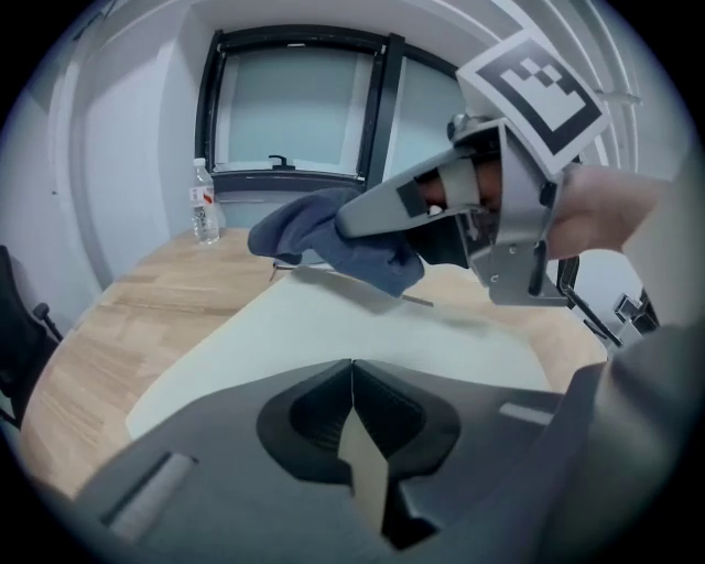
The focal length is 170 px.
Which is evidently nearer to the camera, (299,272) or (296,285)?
(296,285)

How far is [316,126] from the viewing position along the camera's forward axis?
66.1cm

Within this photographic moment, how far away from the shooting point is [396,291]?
12.4 centimetres

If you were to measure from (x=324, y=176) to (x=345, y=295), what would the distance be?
31.63 inches

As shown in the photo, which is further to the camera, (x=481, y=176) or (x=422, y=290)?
(x=422, y=290)

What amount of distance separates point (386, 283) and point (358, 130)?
97.0 centimetres

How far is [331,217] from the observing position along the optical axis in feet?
0.441

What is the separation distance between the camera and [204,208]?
0.321 m

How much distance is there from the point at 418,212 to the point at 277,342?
0.146 metres

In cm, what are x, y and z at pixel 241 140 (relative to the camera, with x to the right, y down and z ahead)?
(-57.4, -72.4, 62.1)

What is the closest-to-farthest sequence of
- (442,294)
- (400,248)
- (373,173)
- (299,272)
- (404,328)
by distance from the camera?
(400,248) → (404,328) → (299,272) → (442,294) → (373,173)

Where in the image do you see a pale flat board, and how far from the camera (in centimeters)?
(329, 329), 14.5 centimeters

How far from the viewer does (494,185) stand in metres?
0.067

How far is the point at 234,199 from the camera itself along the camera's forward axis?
760 mm

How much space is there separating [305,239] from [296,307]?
67 millimetres

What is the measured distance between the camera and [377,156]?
70.4cm

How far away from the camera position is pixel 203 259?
30.8 centimetres

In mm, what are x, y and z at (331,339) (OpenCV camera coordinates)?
(-18, 53, 139)
